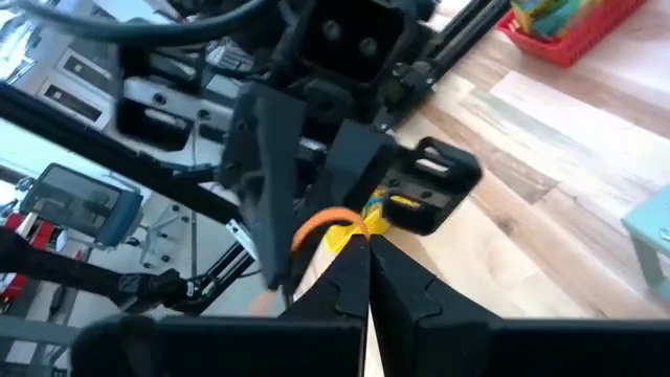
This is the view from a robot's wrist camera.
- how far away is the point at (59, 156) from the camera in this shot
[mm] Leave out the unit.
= 3204
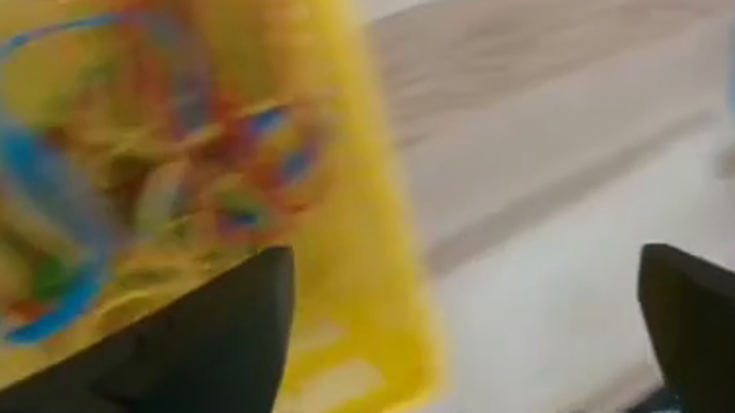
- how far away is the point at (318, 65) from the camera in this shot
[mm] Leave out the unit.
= 169
